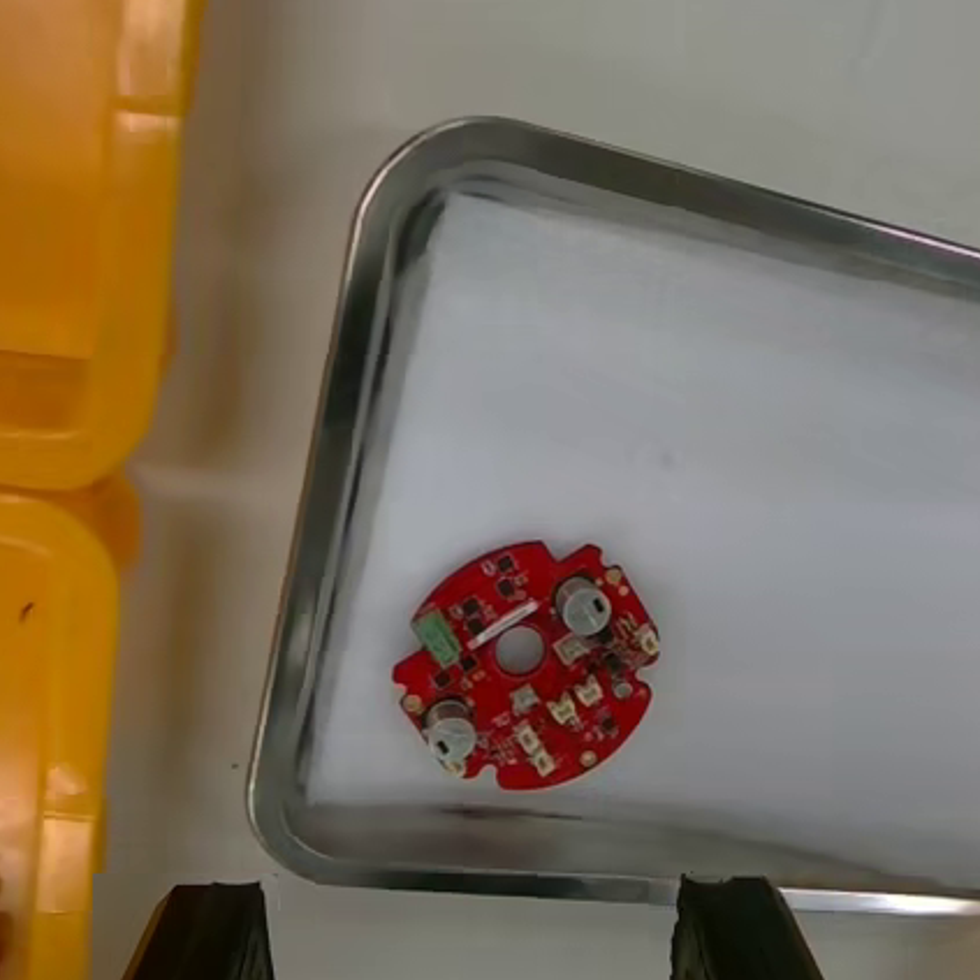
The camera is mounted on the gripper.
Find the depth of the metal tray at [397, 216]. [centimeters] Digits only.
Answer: 26.2
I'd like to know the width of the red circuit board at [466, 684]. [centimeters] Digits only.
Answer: 9.1
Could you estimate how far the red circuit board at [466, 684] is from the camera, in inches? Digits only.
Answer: 12.8
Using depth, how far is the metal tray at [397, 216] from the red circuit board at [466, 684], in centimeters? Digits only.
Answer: 16.3
